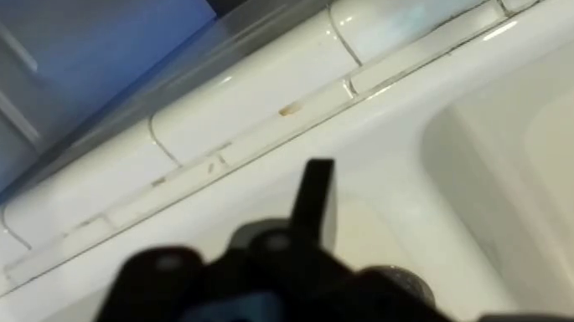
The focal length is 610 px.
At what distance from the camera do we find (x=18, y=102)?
785mm

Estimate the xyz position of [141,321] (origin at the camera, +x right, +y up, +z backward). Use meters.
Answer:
(-0.021, -0.024, -0.100)

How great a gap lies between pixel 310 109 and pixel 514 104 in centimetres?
27.3

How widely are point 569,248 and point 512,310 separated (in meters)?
0.201

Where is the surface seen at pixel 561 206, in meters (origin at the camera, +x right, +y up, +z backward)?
(0.301, -0.052, -0.647)

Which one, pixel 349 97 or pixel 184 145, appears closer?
pixel 349 97

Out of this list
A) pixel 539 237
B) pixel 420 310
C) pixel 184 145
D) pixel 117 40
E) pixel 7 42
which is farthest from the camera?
pixel 117 40

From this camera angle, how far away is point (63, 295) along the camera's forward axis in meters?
0.561

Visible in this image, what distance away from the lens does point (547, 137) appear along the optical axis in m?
0.609

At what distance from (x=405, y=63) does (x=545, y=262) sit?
0.390 meters

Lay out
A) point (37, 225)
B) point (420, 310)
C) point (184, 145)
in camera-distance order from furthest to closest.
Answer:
point (37, 225)
point (184, 145)
point (420, 310)

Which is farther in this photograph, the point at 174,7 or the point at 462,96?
the point at 174,7

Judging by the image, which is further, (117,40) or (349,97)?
(117,40)

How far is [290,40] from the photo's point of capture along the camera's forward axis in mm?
405

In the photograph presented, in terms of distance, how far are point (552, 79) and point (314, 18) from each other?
11.89 inches

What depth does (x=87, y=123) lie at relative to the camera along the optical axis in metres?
0.855

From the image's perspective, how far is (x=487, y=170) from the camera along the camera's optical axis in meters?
0.612

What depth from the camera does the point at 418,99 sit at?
1.331 feet

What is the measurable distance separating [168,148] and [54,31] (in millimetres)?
514

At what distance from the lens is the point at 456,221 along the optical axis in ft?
1.584

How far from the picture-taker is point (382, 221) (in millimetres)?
490

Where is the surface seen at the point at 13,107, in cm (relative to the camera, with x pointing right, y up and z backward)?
(-31.2, 6.5, -77.4)

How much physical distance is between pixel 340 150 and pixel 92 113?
20.89 inches
